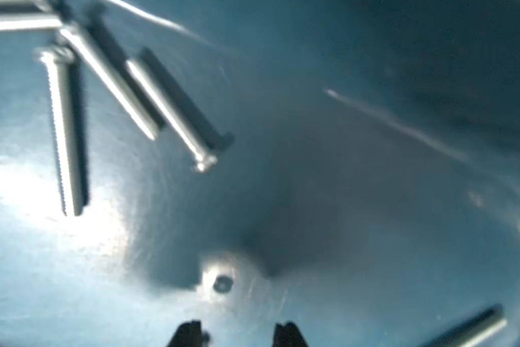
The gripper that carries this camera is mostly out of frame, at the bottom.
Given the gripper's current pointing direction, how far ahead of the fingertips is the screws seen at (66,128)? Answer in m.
Roughly 0.020 m ahead of the tips.
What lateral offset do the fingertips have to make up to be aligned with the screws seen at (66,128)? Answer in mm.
Maybe 48 mm to the left.
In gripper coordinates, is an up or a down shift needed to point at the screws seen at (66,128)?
It's up in the gripper's frame.
